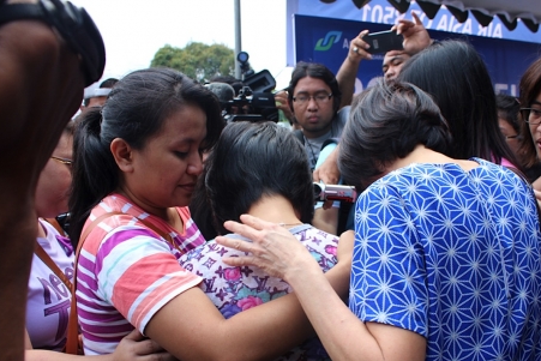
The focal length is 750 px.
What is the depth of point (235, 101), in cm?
232.7
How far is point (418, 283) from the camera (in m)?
1.18
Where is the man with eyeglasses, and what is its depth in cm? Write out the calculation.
Position in the image: (318, 125)
Edges: (311, 62), (331, 233)
Apparent span = sqrt((331 - 311)**2 + (233 - 62)**2) = 172 px
Actual span ~ 58.4 cm
Depth = focal length * actual span / apparent span = 750 * 58.4 / 172 = 254.7 cm
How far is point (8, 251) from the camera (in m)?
0.92
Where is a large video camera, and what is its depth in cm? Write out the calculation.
Position in the image: (252, 96)
Edges: (247, 53), (251, 120)
Apparent span = sqrt((251 - 247)**2 + (120 - 53)**2) = 67 px
Actual span ~ 21.5 cm
Depth = focal length * actual span / apparent span = 750 * 21.5 / 67 = 240.7 cm
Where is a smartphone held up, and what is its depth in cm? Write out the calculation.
Position in the image: (383, 41)
Edges: (365, 41), (402, 40)
Apparent span = sqrt((402 - 365)**2 + (41 - 40)**2) = 37 px
Actual span ~ 13.0 cm
Depth = focal length * actual span / apparent span = 750 * 13.0 / 37 = 263.5 cm
